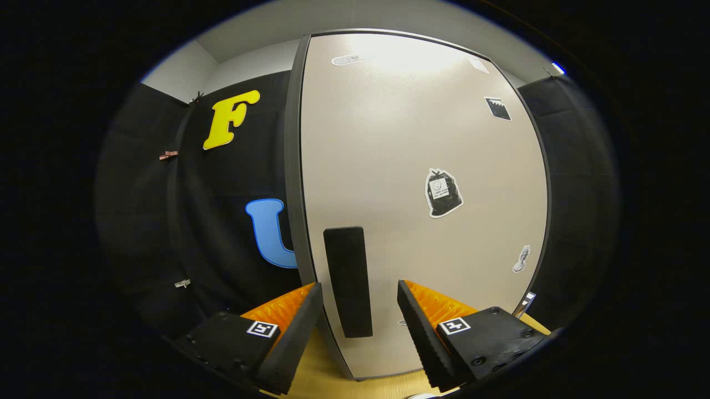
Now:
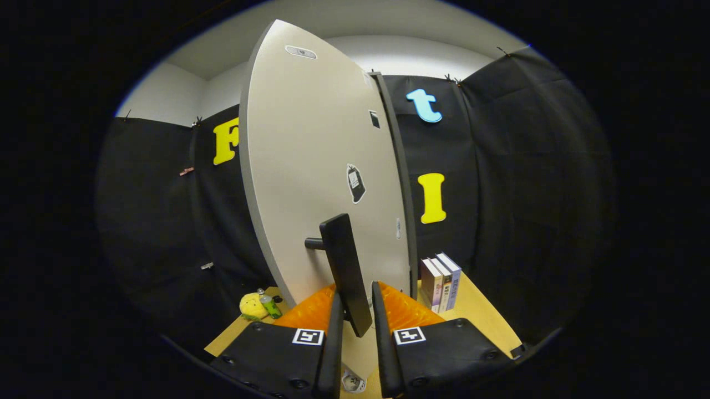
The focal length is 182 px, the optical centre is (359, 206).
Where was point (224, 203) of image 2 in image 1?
[209, 202]
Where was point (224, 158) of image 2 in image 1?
[218, 142]
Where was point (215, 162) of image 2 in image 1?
[205, 146]
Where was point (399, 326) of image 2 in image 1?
on the gripper
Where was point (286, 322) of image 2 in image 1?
on the gripper
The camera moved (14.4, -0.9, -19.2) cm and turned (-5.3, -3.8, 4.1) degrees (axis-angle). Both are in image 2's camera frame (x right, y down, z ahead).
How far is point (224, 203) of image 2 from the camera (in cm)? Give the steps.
In image 1: (209, 202)
Lens distortion: too large to triangulate
Depth ≈ 79.4 cm
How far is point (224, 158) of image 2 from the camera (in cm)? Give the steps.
In image 1: (218, 142)
Lens distortion: too large to triangulate
Depth ≈ 76.5 cm
